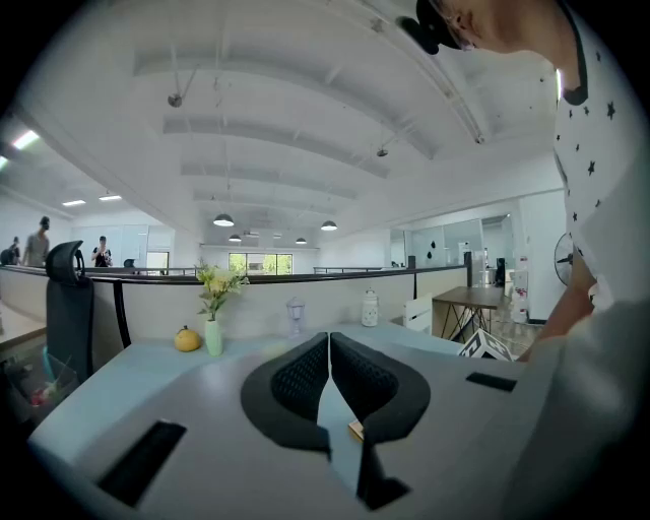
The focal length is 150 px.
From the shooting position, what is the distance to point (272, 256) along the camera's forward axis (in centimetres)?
559.1

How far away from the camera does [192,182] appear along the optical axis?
3291 millimetres

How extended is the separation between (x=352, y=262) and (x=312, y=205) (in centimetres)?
264.6

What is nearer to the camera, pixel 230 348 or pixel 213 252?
pixel 230 348

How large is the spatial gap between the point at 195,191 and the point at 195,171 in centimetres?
117.9

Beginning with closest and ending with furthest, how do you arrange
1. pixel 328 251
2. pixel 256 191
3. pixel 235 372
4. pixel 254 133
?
pixel 235 372 → pixel 254 133 → pixel 256 191 → pixel 328 251

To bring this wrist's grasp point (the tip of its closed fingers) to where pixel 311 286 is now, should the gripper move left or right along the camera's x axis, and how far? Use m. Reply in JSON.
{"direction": "left", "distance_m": 0.080}

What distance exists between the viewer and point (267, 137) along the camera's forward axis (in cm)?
253.9

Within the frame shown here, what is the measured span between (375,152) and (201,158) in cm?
425.5

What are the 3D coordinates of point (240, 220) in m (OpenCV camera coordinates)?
(-3.432, -1.515, 5.582)

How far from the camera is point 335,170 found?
388.7 cm

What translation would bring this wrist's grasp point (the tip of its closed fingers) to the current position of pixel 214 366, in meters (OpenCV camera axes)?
(-0.349, 0.277, 0.242)

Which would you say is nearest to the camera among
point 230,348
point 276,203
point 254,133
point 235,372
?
point 235,372

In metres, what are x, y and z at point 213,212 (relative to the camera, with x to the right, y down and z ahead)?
(-4.320, -1.772, 5.013)

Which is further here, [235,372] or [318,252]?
[318,252]

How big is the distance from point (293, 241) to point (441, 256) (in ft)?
17.77

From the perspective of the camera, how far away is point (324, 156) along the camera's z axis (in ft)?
10.71

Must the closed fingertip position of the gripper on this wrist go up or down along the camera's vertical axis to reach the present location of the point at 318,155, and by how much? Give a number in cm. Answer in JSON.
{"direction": "up", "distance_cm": 252.9}

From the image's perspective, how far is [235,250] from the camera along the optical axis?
5.29 metres

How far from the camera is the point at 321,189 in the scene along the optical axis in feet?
15.28

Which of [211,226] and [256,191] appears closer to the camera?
[256,191]

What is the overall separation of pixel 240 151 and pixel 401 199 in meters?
4.21

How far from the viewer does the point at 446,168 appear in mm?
2566

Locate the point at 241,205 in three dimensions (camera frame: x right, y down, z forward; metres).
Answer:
(-3.145, -1.970, 5.104)

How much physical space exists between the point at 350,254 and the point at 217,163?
16.261 ft

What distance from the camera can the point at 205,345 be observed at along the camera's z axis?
1.473ft

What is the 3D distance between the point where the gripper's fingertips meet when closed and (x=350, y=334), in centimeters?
62.1
